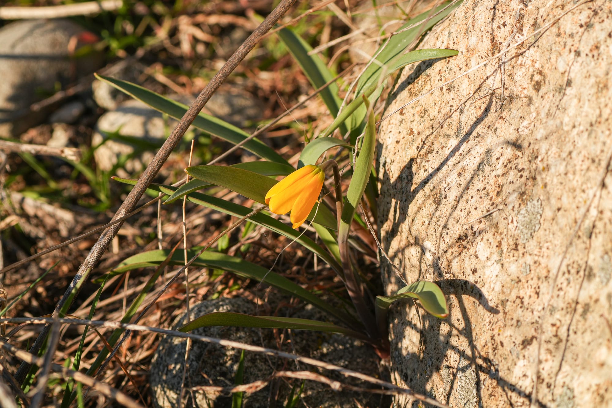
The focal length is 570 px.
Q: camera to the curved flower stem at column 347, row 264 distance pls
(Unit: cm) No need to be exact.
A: Depth: 27 cm.
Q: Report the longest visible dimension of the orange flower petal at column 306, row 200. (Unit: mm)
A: Looks like 25 mm.
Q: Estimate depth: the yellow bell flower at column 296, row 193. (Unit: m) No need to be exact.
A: 0.23 m, roughly.
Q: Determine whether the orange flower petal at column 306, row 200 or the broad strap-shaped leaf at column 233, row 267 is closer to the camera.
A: The orange flower petal is the nearer one.
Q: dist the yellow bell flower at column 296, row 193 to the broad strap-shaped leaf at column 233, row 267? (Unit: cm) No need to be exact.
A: Estimated: 8 cm.
